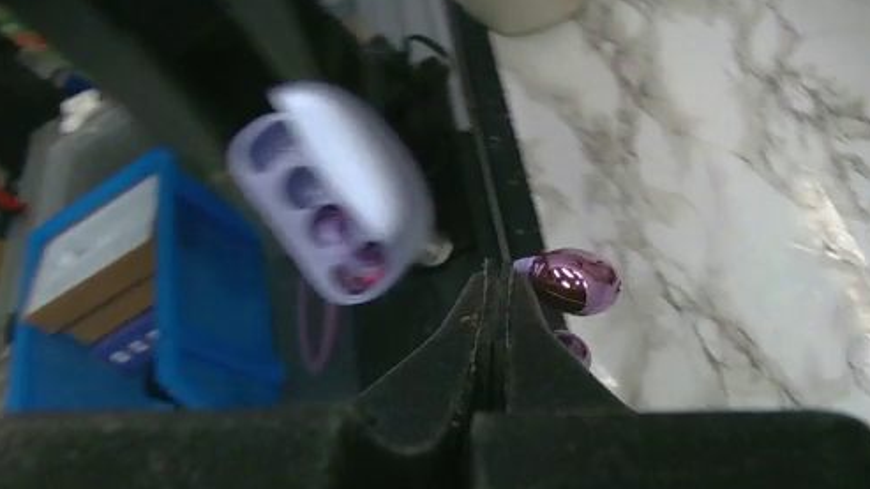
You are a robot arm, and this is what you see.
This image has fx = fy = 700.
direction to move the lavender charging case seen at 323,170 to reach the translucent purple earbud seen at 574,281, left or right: right
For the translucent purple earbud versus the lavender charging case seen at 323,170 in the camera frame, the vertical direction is down.
